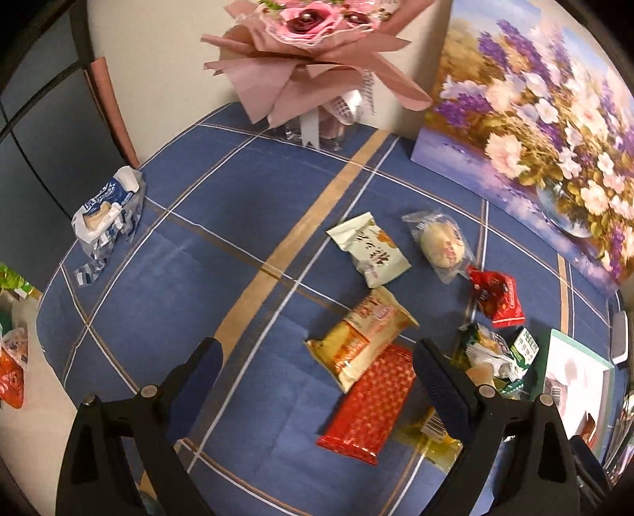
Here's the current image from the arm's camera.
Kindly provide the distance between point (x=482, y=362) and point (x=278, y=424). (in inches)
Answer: Just about 7.8in.
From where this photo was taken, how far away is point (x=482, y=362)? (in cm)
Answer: Approximately 17.4cm.
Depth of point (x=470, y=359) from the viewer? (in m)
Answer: 0.181m from the camera.
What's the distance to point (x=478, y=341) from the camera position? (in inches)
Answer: Somewhere near 7.5in.
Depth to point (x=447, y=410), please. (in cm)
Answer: Maybe 7.1cm.
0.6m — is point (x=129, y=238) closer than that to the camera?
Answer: yes
